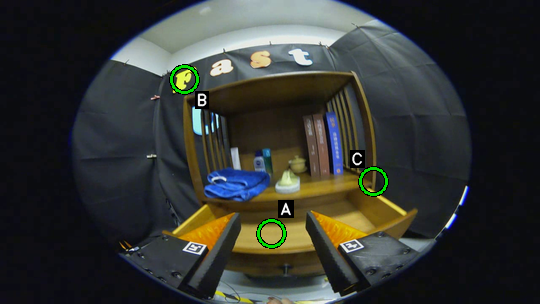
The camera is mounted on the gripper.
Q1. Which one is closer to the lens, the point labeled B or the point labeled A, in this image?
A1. point labeled A

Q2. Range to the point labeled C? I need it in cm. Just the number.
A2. 32.1

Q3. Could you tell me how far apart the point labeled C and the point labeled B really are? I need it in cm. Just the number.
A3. 171.6

